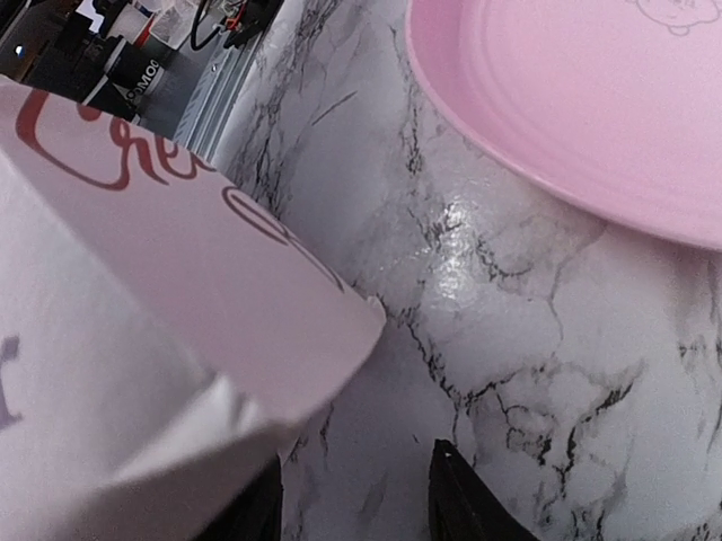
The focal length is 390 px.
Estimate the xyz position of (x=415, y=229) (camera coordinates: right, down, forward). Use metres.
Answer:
(0.021, -0.013, 0.126)

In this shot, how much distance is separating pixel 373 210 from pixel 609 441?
0.351ft

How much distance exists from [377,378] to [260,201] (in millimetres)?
118

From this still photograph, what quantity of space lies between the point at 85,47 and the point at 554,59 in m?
3.441

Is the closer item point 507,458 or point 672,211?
point 672,211

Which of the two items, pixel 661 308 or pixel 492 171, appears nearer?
pixel 661 308

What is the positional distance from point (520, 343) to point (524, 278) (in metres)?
0.017

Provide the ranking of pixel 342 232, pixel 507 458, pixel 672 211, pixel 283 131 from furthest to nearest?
pixel 283 131, pixel 342 232, pixel 507 458, pixel 672 211

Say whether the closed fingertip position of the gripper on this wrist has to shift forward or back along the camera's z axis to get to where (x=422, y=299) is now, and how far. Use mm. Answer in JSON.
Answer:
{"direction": "forward", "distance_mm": 23}

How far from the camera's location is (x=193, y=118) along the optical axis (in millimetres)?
332

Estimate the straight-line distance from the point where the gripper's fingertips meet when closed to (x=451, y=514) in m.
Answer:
0.030

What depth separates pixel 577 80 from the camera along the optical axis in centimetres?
9.6

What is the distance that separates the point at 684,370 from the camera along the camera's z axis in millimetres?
64

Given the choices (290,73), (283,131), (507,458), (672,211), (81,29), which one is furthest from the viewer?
(81,29)

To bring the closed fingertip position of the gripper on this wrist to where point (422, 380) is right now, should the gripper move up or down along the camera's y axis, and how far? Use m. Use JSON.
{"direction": "up", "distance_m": 0.019}

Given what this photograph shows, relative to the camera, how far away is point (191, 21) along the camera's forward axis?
1.798 ft

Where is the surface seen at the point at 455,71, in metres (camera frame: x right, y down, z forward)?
(0.034, -0.065, 0.115)

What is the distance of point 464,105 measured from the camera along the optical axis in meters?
0.102

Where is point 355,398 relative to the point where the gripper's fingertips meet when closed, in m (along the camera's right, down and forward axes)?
(0.000, -0.010, 0.027)

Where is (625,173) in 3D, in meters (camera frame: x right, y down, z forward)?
(0.069, -0.024, 0.080)

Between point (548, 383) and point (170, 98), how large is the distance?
0.522 metres

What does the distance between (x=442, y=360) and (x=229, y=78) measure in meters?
0.308

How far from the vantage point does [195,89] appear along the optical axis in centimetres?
36.8

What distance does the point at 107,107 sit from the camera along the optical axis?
49.7cm

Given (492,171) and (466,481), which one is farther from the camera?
(492,171)

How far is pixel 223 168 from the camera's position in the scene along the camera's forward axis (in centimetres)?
24.0

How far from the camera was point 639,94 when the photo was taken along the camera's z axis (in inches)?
3.21
